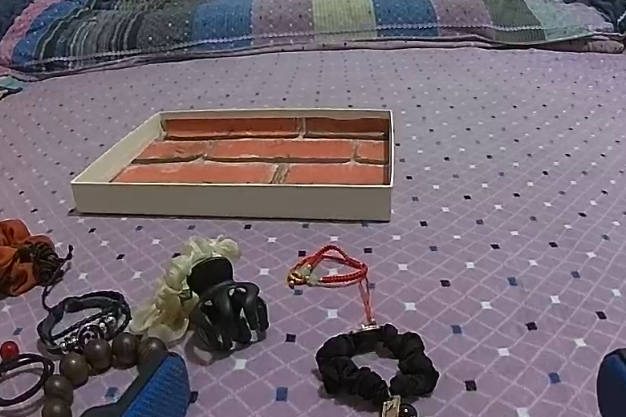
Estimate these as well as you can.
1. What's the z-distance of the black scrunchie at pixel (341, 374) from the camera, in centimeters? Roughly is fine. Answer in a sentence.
In camera coordinates, the black scrunchie at pixel (341, 374) has a depth of 26 cm.
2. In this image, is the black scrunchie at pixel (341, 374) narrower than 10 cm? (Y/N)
Y.
